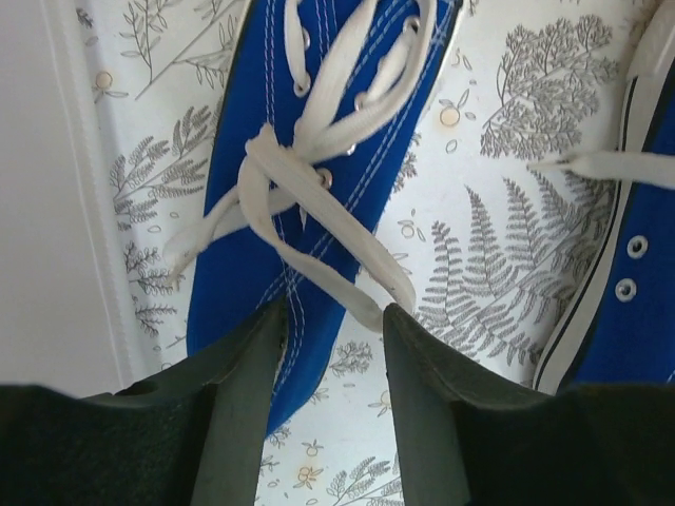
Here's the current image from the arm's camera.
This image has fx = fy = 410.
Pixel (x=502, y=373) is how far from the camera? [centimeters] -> about 20.7 cm
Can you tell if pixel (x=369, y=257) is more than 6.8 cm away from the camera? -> yes
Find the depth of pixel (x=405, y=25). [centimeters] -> about 14.2 cm
